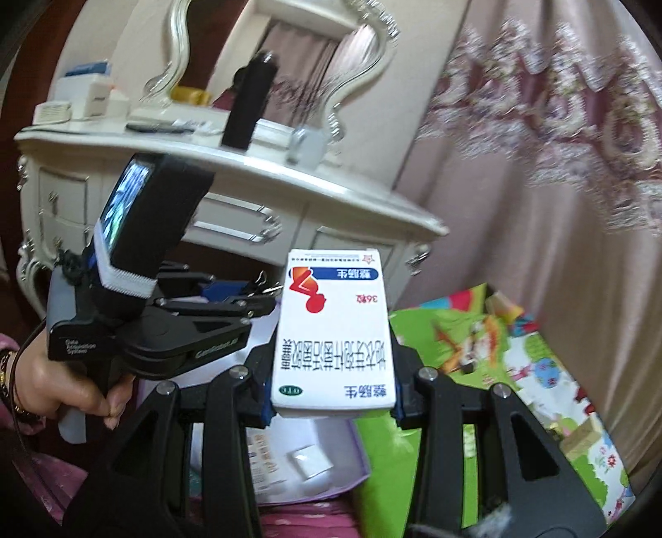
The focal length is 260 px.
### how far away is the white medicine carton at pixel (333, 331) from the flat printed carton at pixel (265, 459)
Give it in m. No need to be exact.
0.31 meters or so.

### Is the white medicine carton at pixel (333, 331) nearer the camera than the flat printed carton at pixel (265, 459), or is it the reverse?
The white medicine carton is the nearer one.

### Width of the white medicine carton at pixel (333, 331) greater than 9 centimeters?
No.

